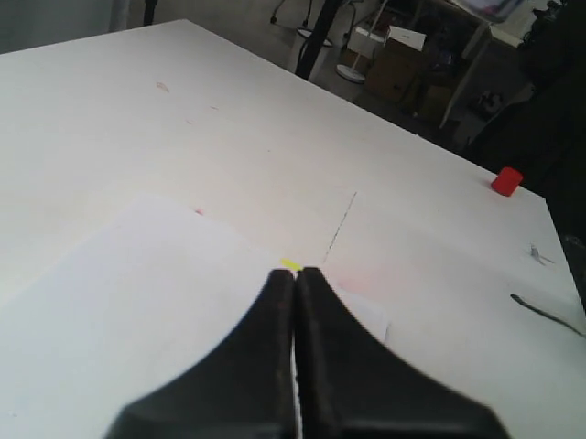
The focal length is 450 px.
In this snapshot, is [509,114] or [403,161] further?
[509,114]

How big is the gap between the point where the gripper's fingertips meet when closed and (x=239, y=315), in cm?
21.8

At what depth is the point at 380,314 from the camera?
377 mm

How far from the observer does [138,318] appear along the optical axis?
0.972 ft

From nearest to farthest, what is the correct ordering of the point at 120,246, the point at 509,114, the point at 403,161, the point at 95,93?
the point at 120,246, the point at 95,93, the point at 403,161, the point at 509,114

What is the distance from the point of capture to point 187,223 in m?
0.386

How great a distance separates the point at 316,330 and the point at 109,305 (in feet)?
0.817

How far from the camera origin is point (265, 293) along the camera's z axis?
0.330 ft

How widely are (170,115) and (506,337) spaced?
0.418m

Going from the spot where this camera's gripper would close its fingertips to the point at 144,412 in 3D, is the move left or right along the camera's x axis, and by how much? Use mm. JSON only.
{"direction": "left", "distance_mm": 19}

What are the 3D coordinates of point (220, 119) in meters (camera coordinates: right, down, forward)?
(-0.088, -0.099, 0.558)

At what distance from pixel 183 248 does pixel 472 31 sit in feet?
12.450

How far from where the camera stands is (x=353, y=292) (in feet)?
1.285

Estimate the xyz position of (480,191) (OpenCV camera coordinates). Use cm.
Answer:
(28.0, -1.1, 67.3)

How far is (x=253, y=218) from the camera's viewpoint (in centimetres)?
42.4

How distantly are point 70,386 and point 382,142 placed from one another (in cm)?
54.5

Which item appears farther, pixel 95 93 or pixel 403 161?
pixel 403 161

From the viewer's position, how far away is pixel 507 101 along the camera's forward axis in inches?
125.87

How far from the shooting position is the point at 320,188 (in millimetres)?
511

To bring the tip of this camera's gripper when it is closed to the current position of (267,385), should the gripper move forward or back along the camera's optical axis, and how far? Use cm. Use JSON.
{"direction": "back", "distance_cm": 5.6}

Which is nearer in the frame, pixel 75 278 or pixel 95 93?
pixel 75 278

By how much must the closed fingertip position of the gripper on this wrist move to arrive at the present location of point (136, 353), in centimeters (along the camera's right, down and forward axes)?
(-9.6, 6.2, 15.7)

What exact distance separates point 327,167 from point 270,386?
1.647ft

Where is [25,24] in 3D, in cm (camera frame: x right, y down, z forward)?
(-53.5, -35.2, 91.5)

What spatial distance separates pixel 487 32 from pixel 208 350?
11.551 feet

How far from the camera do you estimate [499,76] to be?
3.158m

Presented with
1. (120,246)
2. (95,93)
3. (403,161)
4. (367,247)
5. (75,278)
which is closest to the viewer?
(75,278)
